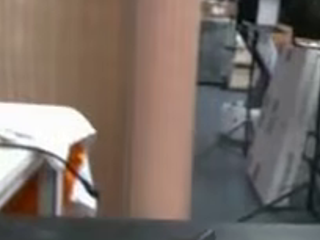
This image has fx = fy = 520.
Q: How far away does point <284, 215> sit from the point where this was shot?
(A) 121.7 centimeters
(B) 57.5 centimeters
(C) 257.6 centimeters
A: C
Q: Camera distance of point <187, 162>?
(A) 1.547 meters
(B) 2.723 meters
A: A
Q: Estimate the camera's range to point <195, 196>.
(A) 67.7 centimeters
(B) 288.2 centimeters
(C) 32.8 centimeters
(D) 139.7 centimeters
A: B
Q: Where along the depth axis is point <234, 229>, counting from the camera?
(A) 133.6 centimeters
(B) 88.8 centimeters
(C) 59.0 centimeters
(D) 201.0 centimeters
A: C
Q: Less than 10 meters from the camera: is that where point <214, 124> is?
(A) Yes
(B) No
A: A
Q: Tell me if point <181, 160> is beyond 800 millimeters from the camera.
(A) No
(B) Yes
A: B
